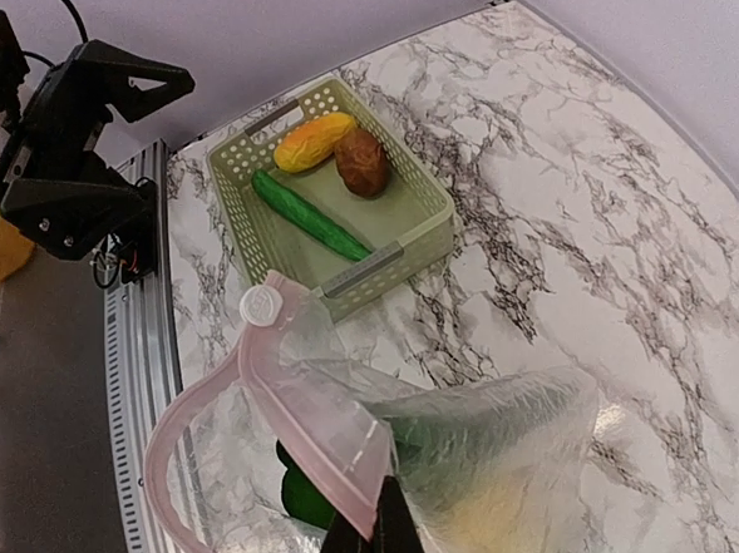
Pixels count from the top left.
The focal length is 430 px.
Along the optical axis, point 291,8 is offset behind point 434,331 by 200 mm.
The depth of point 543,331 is 393 mm.
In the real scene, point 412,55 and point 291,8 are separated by 220 mm, point to point.
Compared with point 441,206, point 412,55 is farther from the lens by 227 mm.
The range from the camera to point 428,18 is 708 mm.
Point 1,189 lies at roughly 173 mm from the camera.
